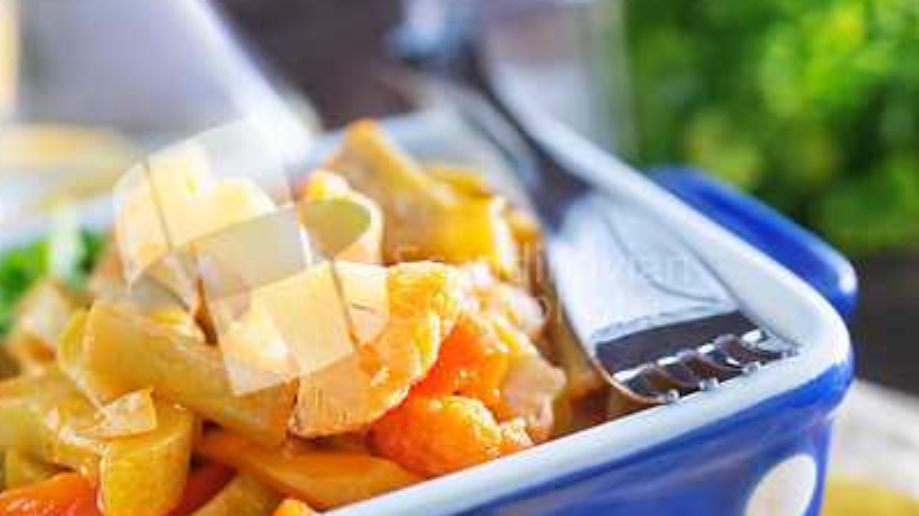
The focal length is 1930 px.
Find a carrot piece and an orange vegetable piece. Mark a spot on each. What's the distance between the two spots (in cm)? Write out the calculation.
Carrot piece: at (445, 434), depth ≈ 28.0 cm
Orange vegetable piece: at (383, 353), depth ≈ 28.0 cm
Offset across the image ≈ 1.5 cm
Depth offset = 28.0 - 28.0 = 0.0 cm
Distance = √(offset across the image² + depth offset²) = √(1.5² + 0.0²) = 1.5 cm
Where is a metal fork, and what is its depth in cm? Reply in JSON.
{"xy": [606, 254], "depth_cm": 32.6}
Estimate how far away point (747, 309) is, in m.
0.304
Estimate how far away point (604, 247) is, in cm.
32.9
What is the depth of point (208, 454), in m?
0.291
